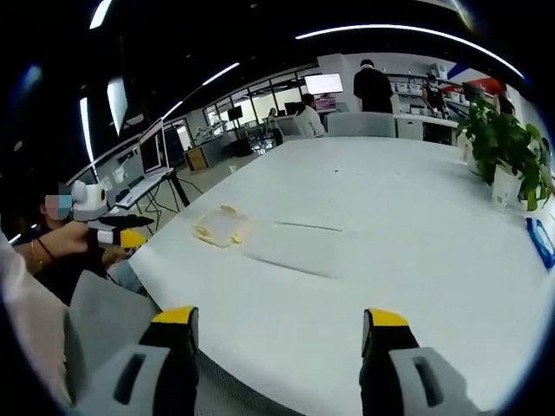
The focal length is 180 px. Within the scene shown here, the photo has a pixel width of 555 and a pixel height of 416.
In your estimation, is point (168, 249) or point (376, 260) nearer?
point (376, 260)

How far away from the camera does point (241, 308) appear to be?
0.250m

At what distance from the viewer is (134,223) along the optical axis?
1.014ft

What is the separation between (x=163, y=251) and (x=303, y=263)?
392mm

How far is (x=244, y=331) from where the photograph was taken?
21.7 centimetres

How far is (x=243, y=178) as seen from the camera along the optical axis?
0.727 m

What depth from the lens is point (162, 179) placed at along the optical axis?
0.641m

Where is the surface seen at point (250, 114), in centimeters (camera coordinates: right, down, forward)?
(-87.6, -332.3, 489.9)

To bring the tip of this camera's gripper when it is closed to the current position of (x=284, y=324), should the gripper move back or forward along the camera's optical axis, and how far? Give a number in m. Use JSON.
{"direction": "forward", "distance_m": 0.087}

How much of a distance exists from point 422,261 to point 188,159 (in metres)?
5.437

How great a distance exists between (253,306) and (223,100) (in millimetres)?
6349

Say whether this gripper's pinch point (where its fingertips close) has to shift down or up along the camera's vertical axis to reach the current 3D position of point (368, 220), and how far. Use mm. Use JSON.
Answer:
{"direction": "up", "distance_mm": 59}

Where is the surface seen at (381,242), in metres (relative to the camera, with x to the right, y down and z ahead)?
(0.178, 0.035, 0.282)

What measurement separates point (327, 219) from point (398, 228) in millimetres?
149

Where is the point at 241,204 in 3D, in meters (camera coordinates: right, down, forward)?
(-0.109, -0.051, 0.529)

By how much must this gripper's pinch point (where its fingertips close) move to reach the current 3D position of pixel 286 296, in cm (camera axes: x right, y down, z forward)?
(0.0, 5.3, 12.3)

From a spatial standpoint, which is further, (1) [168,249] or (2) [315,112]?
(2) [315,112]

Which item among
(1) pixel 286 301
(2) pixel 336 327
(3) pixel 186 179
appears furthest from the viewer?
(3) pixel 186 179

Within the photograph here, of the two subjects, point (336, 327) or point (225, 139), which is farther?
point (225, 139)

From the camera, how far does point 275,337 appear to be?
201 millimetres

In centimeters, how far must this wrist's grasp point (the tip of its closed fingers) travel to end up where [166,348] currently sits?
9.4

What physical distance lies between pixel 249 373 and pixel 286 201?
0.397 meters

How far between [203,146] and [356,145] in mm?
4317

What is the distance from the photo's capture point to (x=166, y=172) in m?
0.656

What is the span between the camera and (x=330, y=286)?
9.64 inches

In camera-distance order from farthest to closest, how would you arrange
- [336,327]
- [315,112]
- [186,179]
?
[186,179] > [315,112] > [336,327]

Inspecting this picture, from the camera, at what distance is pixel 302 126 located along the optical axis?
6.315 feet
